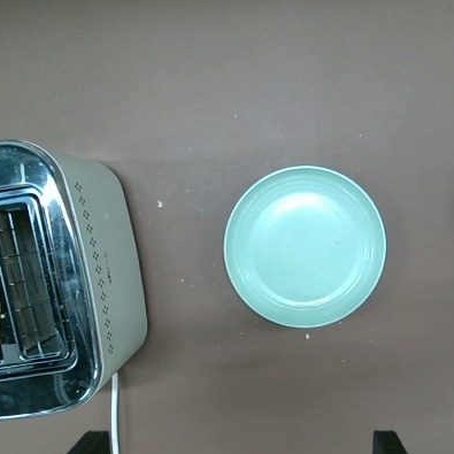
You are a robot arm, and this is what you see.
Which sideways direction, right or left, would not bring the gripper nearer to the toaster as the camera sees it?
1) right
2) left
1) right

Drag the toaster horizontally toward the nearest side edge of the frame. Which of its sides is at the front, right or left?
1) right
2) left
2) left

